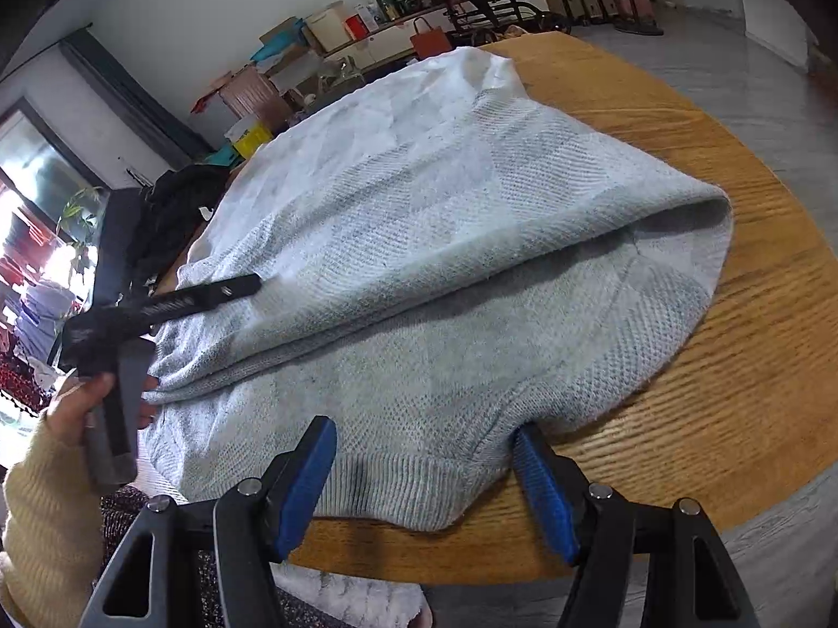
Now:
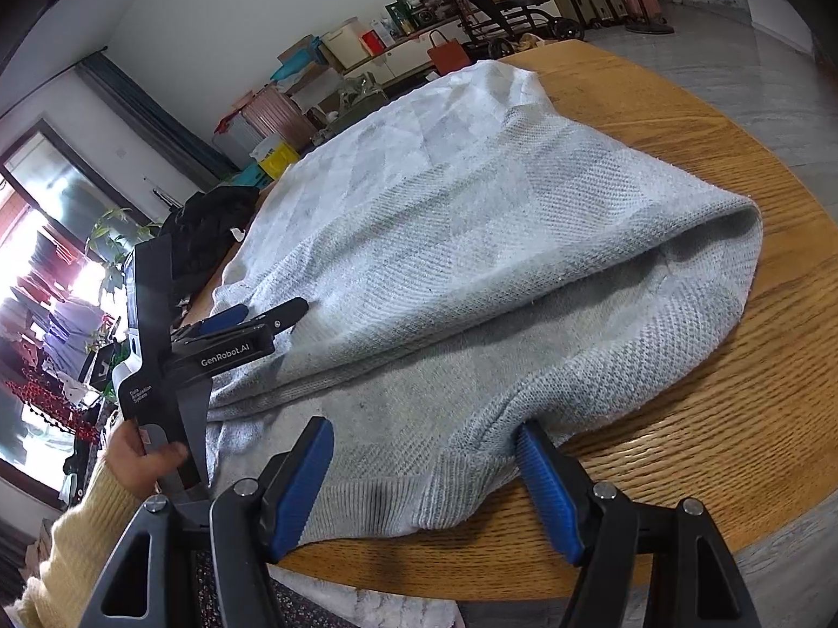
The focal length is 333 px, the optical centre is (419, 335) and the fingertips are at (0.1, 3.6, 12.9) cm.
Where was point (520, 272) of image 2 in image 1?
[475, 247]
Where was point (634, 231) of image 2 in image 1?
[596, 211]
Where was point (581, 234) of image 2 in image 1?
[542, 212]
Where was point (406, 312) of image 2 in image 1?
[359, 286]
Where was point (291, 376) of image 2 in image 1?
[245, 352]
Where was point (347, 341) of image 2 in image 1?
[299, 315]
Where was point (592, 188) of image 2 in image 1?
[556, 169]
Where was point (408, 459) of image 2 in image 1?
[357, 435]
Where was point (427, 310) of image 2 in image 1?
[379, 284]
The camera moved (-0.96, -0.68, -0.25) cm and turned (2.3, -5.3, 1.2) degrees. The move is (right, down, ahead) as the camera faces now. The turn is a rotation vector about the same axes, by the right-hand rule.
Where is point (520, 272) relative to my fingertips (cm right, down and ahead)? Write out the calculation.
Match in image 1: (475, 247)
Lens distortion: too large to triangulate
Estimated depth ≈ 16.3 cm
Right of the camera ≈ 5.2 cm
Down from the camera ≈ -3.2 cm
From the fingertips = (right, down, depth) - fingertips = (5.2, -3.2, 16.3) - (0.1, 3.6, 12.9) = (5.1, -6.8, 3.4) cm
If I closed now, would that point be between the fingertips? no
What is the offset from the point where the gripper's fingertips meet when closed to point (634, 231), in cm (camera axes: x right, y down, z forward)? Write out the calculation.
Match in image 1: (596, 211)
Lens distortion: too large to triangulate
Estimated depth ≈ 13.8 cm
Right of the camera ≈ 10.9 cm
Down from the camera ≈ -5.3 cm
From the fingertips = (right, down, depth) - fingertips = (10.9, -5.3, 13.8) - (0.1, 3.6, 12.9) = (10.8, -8.9, 0.9) cm
If I closed now, would that point be between the fingertips? no
